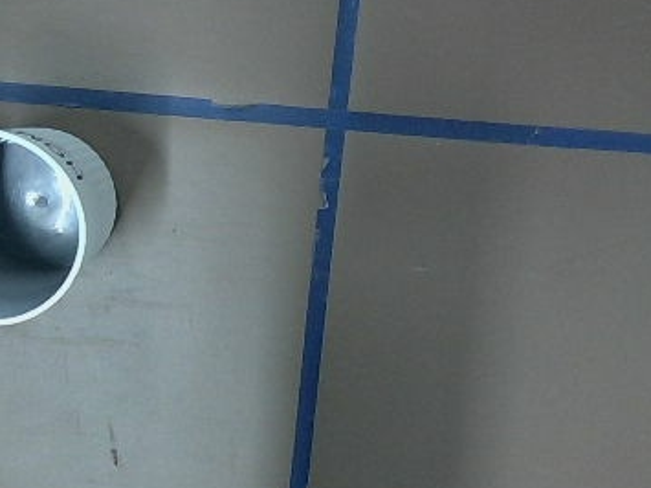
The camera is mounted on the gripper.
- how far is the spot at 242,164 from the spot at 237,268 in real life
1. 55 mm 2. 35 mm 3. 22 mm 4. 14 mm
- 1. 55 mm
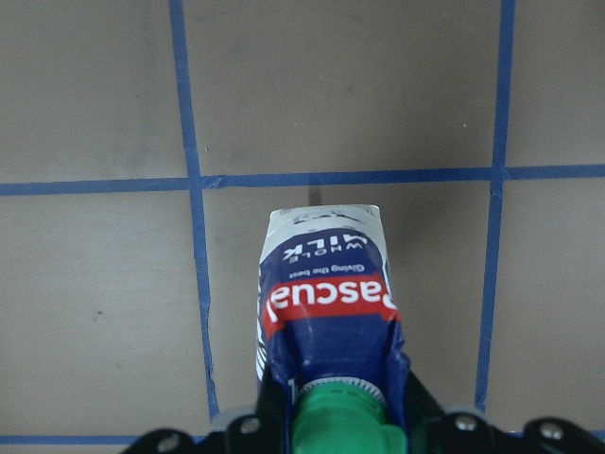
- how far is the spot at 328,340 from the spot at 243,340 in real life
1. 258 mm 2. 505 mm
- 1. 258 mm
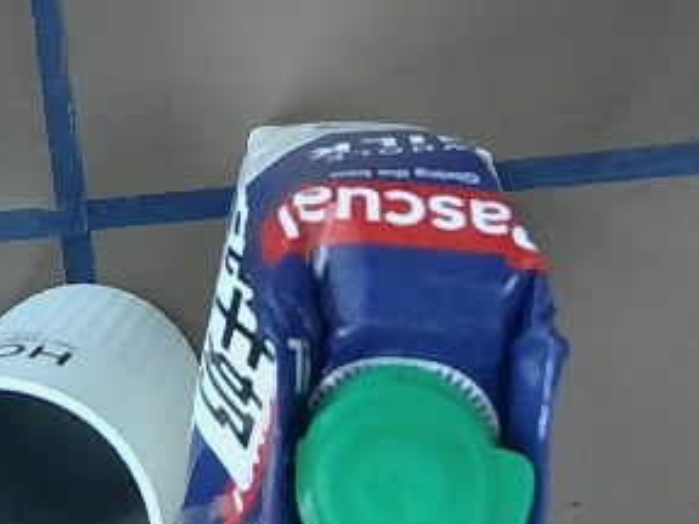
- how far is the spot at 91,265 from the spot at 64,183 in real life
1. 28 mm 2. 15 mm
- 1. 28 mm
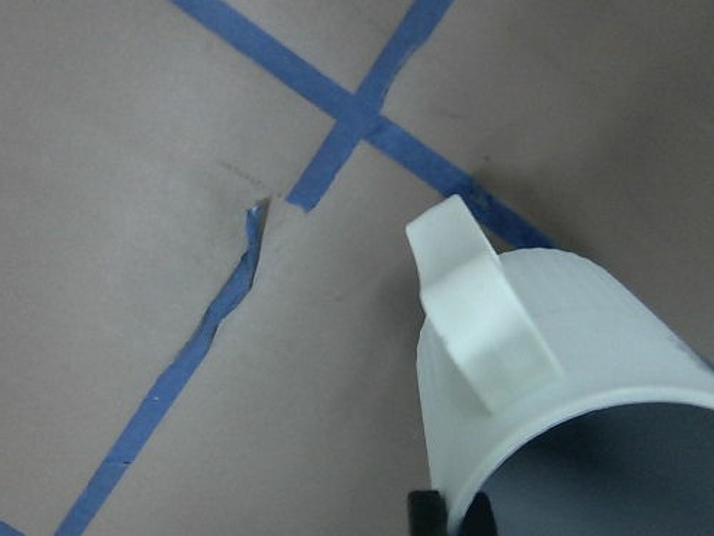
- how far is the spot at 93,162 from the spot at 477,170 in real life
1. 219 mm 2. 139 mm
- 2. 139 mm
